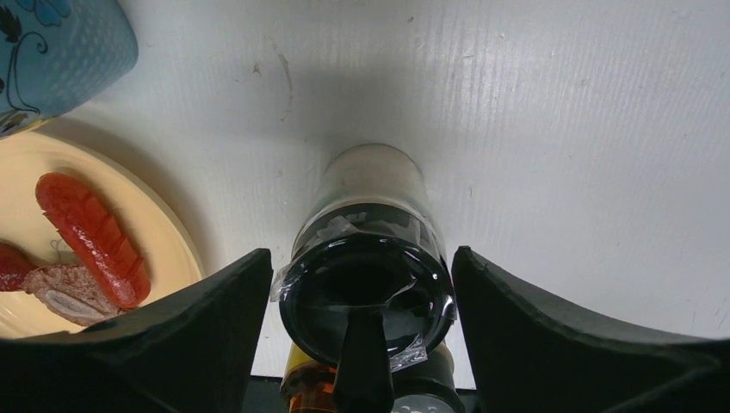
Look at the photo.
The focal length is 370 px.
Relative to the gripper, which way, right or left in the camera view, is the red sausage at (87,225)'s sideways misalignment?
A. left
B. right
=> A. left
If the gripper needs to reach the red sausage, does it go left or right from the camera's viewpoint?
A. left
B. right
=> A. left
